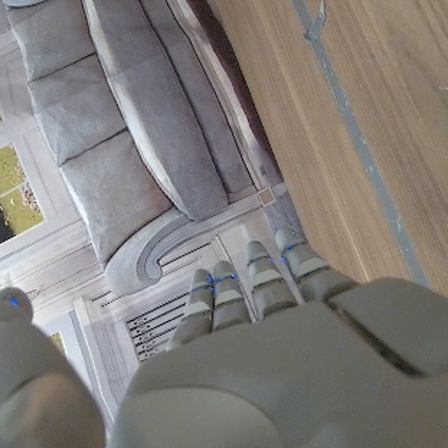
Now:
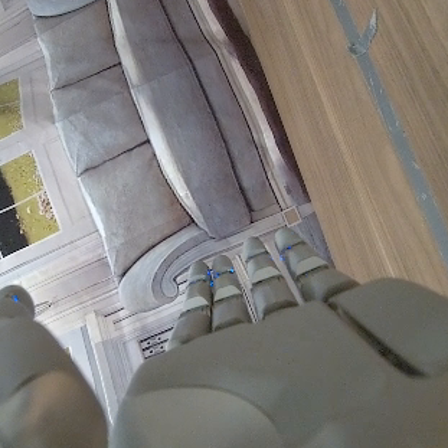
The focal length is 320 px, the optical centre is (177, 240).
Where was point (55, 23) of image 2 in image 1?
[29, 14]
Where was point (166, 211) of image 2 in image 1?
[147, 196]
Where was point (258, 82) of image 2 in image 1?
[231, 67]
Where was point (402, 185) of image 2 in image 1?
[354, 160]
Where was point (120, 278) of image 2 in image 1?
[105, 264]
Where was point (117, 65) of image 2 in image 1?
[93, 54]
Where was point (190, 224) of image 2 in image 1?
[171, 208]
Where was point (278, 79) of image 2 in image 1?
[249, 64]
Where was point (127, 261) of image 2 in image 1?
[111, 247]
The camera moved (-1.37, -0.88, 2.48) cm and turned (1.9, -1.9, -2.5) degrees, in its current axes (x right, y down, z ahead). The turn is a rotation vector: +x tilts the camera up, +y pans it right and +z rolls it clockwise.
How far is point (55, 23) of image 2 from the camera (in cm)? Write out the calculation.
Match in image 1: (29, 14)
Lens distortion: small, but non-square pixels can throw off triangulation
Depth ≈ 69.8 cm
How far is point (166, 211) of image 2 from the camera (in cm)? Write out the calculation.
Match in image 1: (147, 196)
Lens distortion: small
Without the rotation = (147, 196) rotated by (-1.9, 1.9, 2.5) degrees = (159, 206)
Parallax in x = 159 − 166 = -7 px, too small to triangulate
Depth ≈ 58.3 cm
